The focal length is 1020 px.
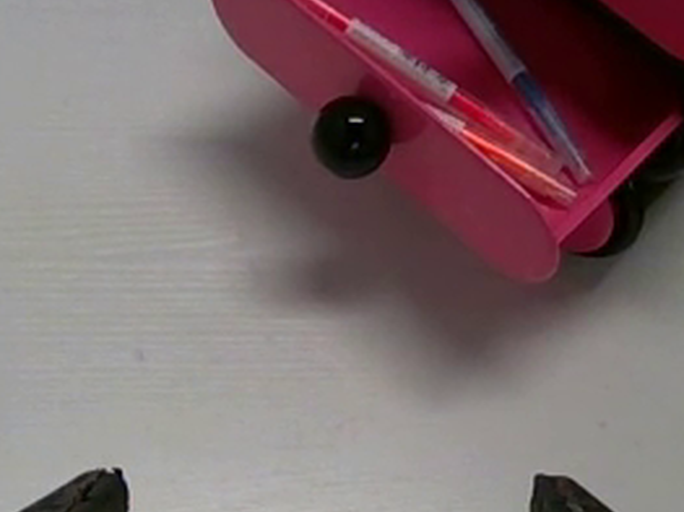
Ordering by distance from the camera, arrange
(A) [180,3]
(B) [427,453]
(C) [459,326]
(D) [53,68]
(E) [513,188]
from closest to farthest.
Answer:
(E) [513,188] → (B) [427,453] → (C) [459,326] → (D) [53,68] → (A) [180,3]

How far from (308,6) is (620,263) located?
19.8cm

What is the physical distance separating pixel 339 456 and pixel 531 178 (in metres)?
0.134

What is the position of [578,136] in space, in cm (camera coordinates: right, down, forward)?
(9.7, -4.8, 42.4)

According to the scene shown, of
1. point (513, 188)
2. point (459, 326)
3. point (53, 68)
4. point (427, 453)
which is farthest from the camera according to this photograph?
point (53, 68)

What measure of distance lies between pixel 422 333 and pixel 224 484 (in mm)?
112

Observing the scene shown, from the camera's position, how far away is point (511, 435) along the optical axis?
1.404ft

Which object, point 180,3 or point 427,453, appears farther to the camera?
point 180,3

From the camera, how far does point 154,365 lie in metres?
0.416

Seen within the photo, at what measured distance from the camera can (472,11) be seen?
0.442 m

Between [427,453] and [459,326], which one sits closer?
[427,453]

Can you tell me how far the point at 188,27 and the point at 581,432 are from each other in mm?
274

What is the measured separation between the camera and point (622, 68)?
42.6cm

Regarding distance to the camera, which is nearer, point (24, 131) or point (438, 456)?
point (438, 456)

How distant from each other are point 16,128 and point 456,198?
8.17 inches

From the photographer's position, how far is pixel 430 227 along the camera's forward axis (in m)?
0.481

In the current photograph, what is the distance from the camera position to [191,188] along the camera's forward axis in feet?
1.536

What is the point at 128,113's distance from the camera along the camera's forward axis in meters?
0.486

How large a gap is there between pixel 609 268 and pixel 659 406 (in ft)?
0.240

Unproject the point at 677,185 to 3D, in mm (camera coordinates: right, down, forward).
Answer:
(171, -35, 526)

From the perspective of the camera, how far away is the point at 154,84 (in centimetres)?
49.8

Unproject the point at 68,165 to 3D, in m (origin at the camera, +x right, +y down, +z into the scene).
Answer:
(-0.121, -0.039, 0.463)

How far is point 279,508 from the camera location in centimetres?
39.1
